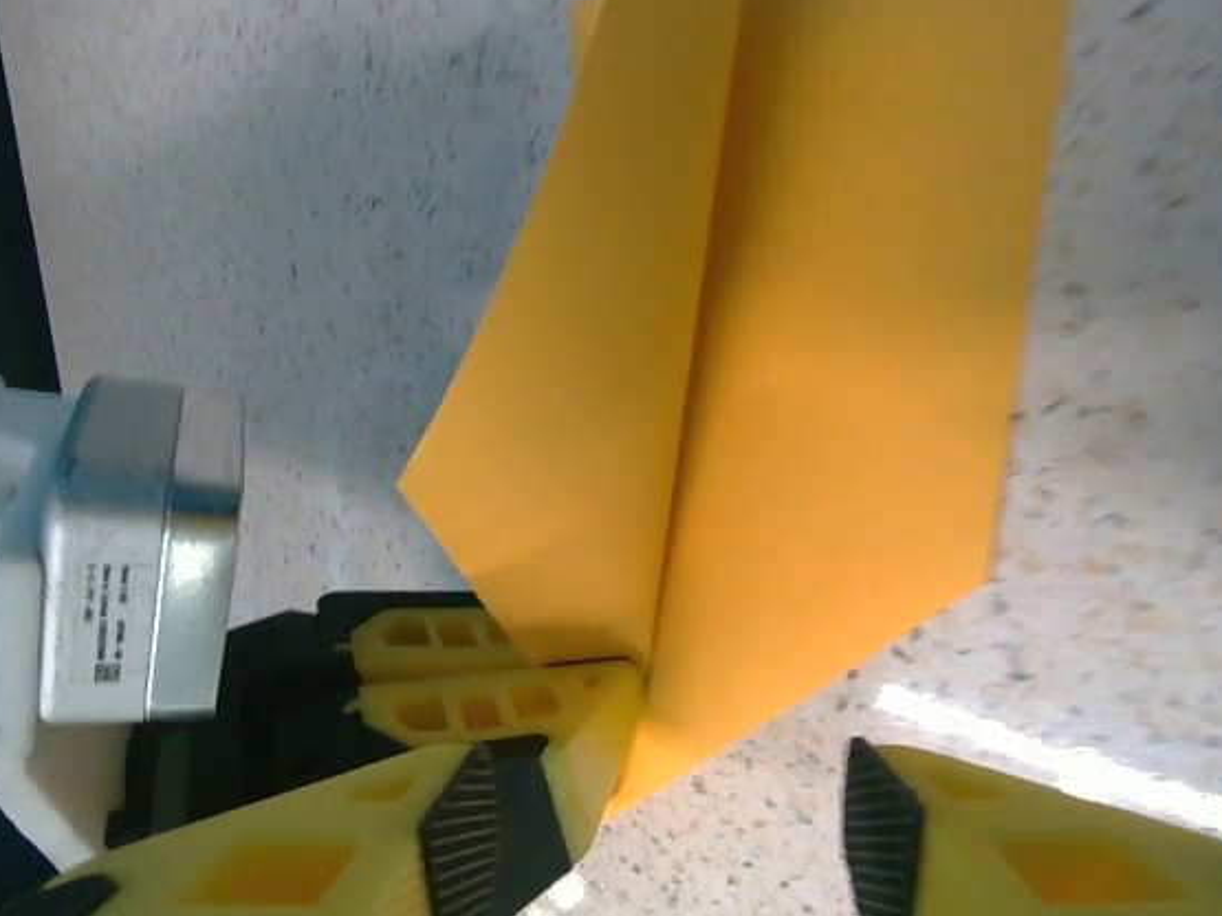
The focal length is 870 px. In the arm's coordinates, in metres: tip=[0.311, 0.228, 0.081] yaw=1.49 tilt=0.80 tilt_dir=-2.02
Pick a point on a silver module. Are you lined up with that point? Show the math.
Silver module: at (137, 558)
Where the gripper would land if it went straight down: (970, 609)
Error right in the picture ≈ -0.072 m
Error up in the picture ≈ 0.017 m
Picture right, in the arm's axes = (cos(yaw), sin(yaw)) = (cos(1.49), sin(1.49)) = (0.081, 0.997)
Picture up, in the arm's axes = (-sin(yaw), cos(yaw)) = (-0.997, 0.081)
Move = error right × picture right + error up × picture up = -0.072 × (0.081, 0.997) + 0.017 × (-0.997, 0.081) = (-0.023, -0.070) m
Goal = tip + move = (0.311, 0.228) + (-0.023, -0.070) = (0.288, 0.158) m
Length of the move = √((-0.023)² + (-0.070)²) = 0.074 m
Lined up (within 0.02 m)? 0.074 ≥ 0.02, so no
